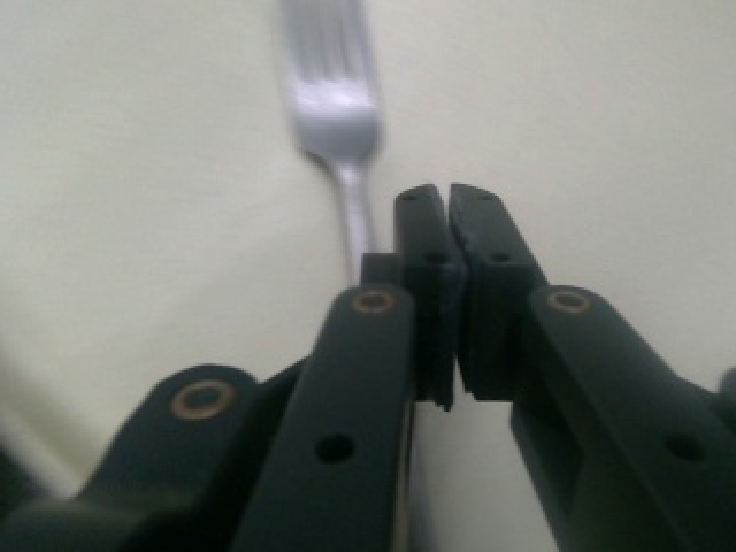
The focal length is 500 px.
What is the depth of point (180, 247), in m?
0.121
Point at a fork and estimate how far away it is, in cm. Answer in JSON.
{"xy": [332, 104], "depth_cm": 13.4}
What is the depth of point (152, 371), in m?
0.115
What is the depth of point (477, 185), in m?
0.137
